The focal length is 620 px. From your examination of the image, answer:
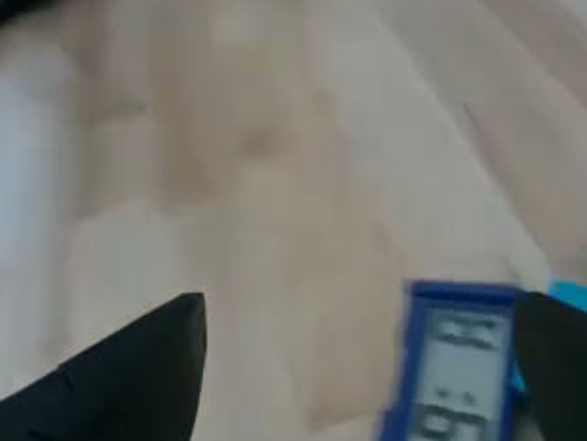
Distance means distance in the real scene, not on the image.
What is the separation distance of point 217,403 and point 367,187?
0.331 feet

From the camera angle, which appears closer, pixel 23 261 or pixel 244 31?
pixel 23 261

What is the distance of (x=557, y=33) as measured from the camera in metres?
0.265

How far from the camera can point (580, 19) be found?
26.5 centimetres

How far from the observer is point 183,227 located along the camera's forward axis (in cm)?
27.2

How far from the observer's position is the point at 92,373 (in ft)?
0.241

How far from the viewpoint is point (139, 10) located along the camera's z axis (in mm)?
434

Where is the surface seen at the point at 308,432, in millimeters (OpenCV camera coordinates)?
(5, 65, 190)

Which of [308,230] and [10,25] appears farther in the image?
[10,25]

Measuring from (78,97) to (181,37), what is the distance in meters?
0.074

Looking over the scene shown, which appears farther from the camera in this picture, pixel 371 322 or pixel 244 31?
pixel 244 31

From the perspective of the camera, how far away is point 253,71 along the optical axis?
0.331 m

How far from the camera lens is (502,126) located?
24.1cm

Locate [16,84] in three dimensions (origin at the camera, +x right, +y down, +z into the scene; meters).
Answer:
(-0.191, -0.094, 0.425)

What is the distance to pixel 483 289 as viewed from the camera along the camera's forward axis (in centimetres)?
18.2

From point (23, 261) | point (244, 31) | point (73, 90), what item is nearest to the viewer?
point (23, 261)

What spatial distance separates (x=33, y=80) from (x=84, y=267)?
0.661 ft

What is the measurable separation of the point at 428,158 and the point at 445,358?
0.095 m

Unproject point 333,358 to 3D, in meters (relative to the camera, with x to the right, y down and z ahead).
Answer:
(0.013, 0.045, 0.203)

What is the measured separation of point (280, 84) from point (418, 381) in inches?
7.30

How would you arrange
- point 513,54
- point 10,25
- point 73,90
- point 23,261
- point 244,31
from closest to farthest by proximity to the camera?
point 513,54 → point 23,261 → point 244,31 → point 73,90 → point 10,25

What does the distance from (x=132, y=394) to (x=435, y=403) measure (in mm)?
117

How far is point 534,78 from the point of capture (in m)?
0.252
